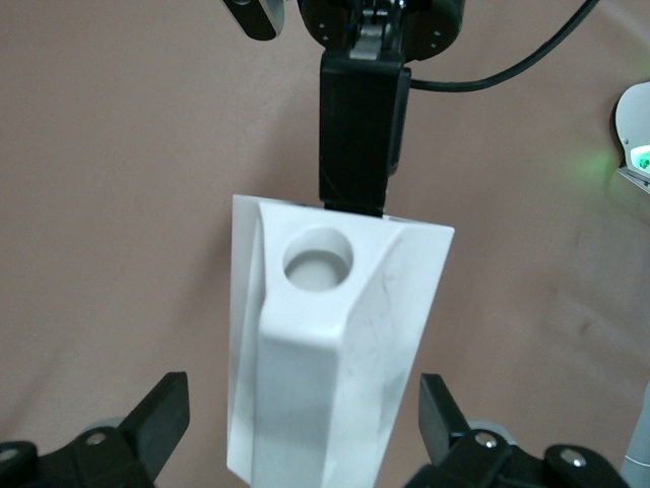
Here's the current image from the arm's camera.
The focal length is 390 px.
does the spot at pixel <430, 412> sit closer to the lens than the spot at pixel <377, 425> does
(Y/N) Y.
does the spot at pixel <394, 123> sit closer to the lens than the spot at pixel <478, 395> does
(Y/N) Y.
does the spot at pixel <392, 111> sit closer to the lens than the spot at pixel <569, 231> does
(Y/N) Y.
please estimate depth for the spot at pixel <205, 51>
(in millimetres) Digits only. 525
